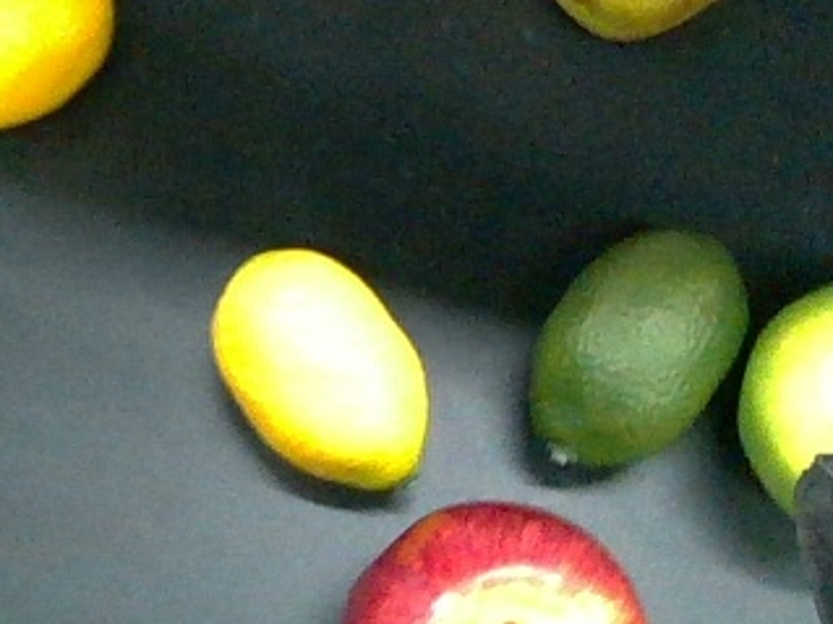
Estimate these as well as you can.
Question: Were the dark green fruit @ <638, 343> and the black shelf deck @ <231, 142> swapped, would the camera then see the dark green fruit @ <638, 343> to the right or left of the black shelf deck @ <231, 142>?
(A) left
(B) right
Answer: A

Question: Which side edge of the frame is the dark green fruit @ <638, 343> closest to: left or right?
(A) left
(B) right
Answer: B

